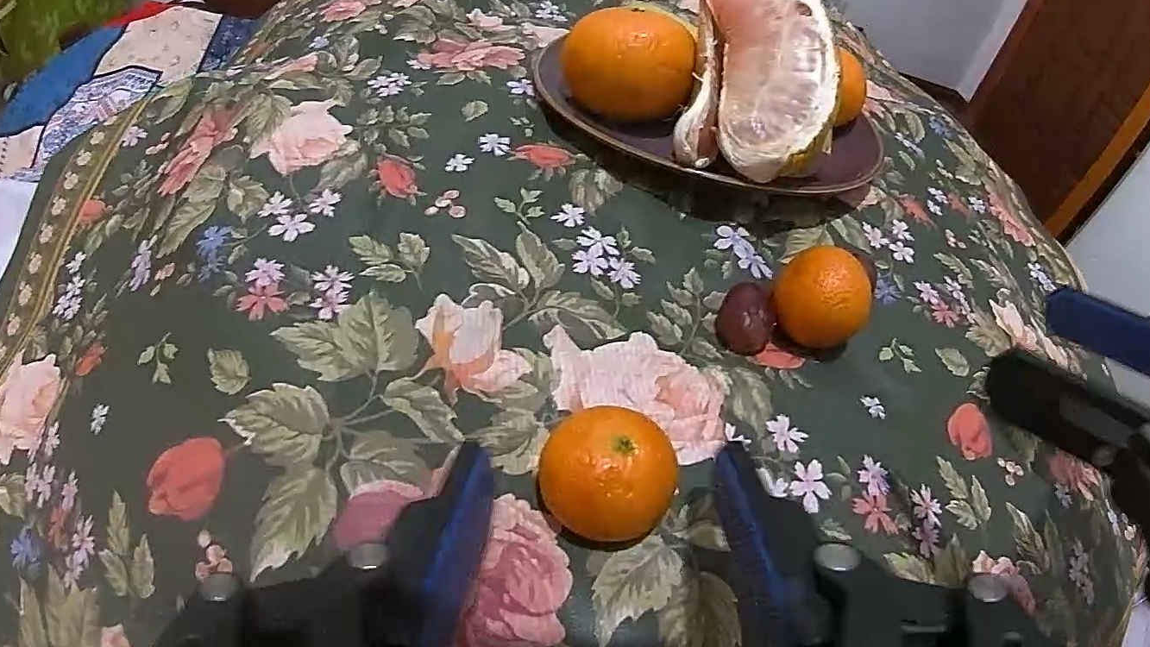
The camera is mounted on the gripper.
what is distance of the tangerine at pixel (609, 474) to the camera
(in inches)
Approximately 4.4 in.

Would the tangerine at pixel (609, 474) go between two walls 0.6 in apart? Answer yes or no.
no

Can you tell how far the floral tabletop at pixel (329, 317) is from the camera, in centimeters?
14.1 cm.

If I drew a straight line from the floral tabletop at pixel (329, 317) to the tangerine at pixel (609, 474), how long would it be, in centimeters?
Close to 9.3 cm.

